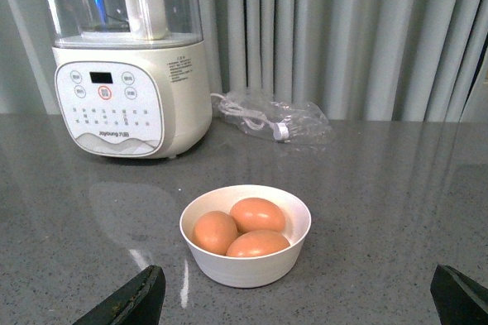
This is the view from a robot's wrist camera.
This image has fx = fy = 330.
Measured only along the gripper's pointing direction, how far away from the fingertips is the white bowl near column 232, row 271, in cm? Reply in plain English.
For the fingertips to be even with the white bowl near column 232, row 271, the arm must advance 12 cm.
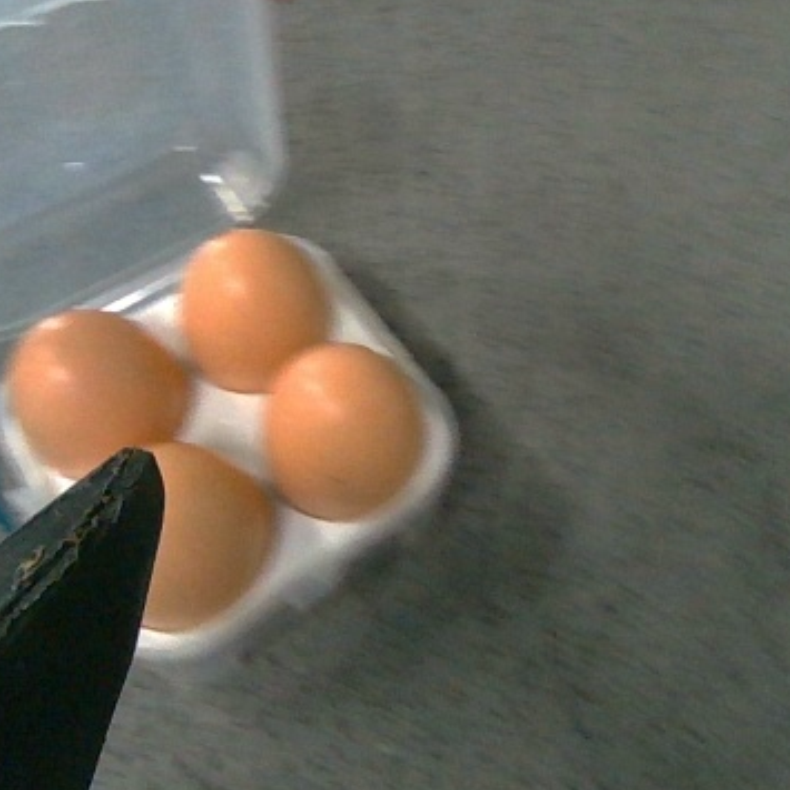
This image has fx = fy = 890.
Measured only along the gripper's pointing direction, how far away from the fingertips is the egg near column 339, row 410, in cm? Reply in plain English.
For the fingertips to be even with the egg near column 339, row 410, the arm must advance 9 cm.
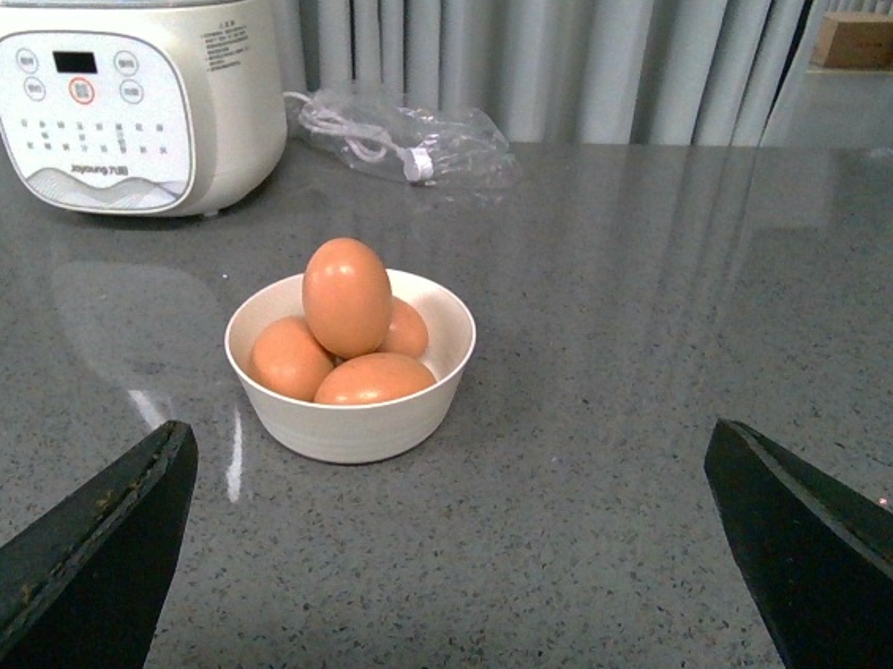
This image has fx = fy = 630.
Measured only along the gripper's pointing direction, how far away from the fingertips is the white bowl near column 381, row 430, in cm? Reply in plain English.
For the fingertips to be even with the white bowl near column 381, row 430, the arm must advance 13 cm.
